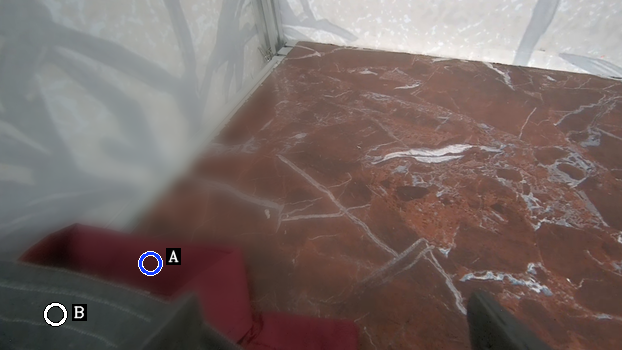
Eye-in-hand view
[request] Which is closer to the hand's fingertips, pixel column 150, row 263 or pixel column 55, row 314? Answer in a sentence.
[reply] Pixel column 55, row 314 is nearer.
